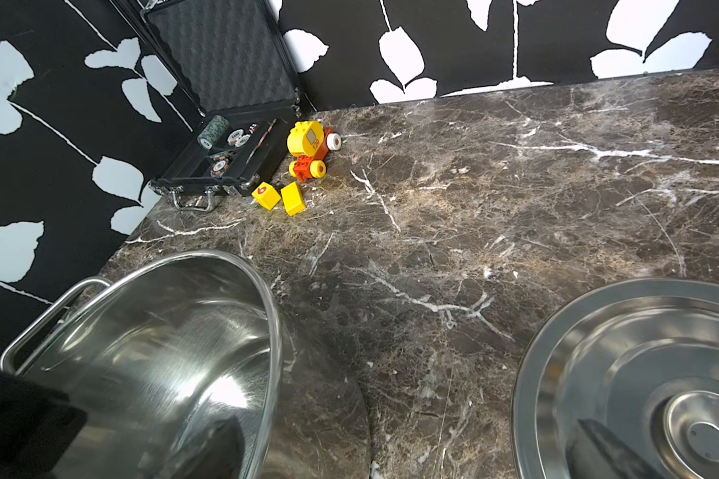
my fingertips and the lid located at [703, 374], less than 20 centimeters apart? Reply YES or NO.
NO
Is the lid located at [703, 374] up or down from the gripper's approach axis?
down
